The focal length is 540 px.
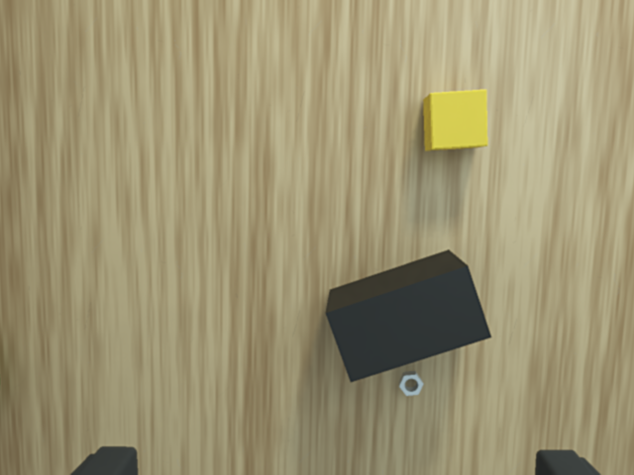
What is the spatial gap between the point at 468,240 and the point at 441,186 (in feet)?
0.151

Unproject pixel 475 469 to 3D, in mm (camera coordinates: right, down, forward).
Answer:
(126, 185, 432)

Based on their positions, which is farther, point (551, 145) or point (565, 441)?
point (565, 441)

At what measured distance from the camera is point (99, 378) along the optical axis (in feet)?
1.451

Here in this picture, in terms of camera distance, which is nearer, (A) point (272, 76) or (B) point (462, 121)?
(B) point (462, 121)

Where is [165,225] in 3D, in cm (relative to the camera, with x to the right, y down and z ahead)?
(-11.7, -1.0, 42.3)

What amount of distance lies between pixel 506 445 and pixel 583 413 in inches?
2.54

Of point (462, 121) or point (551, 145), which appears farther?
point (551, 145)

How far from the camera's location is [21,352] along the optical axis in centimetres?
44.4

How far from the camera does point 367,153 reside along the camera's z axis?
15.99 inches

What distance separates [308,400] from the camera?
0.434 metres

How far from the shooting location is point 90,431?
44.9 centimetres

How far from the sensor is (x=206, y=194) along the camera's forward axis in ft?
1.370

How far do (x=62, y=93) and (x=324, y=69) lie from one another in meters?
0.199

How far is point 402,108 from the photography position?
15.76 inches

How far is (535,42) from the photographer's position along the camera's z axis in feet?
1.275

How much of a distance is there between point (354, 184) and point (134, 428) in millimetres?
267
